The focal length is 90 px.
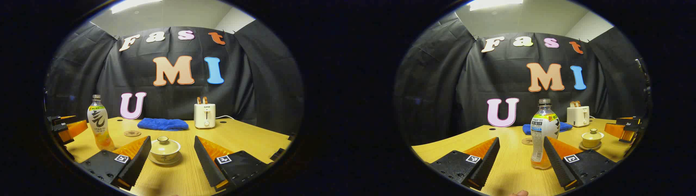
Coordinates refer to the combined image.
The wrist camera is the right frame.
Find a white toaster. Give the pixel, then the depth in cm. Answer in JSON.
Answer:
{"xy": [578, 116], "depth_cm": 46.3}

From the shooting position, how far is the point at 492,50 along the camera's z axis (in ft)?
2.593

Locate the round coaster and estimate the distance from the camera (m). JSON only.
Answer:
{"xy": [527, 140], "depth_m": 0.355}

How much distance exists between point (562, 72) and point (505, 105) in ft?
2.083

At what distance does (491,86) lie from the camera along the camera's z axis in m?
0.752

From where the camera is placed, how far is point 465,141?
300 mm

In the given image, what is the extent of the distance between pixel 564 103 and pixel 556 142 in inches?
27.18

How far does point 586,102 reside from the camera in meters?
0.676

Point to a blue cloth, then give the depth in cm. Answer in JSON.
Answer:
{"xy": [527, 128], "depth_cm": 51.8}

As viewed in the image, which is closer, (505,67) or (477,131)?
(477,131)

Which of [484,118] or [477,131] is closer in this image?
[477,131]

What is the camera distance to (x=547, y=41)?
774 millimetres

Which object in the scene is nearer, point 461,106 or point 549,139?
point 549,139

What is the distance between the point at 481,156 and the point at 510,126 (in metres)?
0.677

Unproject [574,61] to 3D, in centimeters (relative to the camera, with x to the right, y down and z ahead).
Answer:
(56.6, -46.1, 71.2)

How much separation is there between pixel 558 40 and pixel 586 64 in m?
0.485

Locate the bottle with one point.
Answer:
(542, 133)

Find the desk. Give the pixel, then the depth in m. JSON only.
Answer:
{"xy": [456, 141], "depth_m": 0.275}

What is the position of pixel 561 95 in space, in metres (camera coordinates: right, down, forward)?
(0.357, -0.042, 0.707)

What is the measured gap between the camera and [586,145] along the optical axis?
172 millimetres

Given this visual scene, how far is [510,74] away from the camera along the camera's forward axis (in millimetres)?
751

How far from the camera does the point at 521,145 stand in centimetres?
31.4

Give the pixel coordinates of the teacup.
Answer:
(592, 139)
